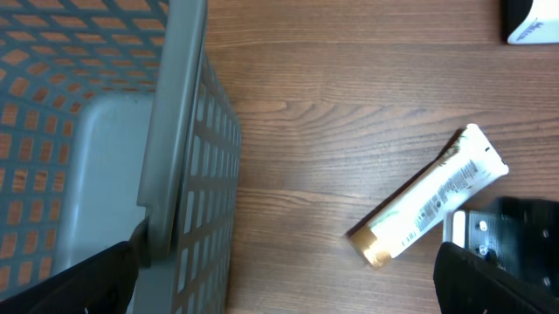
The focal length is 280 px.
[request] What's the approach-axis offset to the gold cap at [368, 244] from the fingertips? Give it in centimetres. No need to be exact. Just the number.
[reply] 17
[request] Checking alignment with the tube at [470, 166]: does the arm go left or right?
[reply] right
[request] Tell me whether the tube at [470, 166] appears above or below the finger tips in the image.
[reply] above
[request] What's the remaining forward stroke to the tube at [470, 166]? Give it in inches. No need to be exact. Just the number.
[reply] 8
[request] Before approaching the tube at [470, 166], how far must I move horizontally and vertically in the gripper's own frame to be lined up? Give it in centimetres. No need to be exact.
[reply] right 21, down 7
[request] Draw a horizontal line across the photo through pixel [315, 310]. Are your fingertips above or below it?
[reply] above
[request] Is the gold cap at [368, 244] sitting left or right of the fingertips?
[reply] right
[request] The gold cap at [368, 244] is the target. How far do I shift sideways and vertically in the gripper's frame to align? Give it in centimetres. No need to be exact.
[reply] right 10, down 15
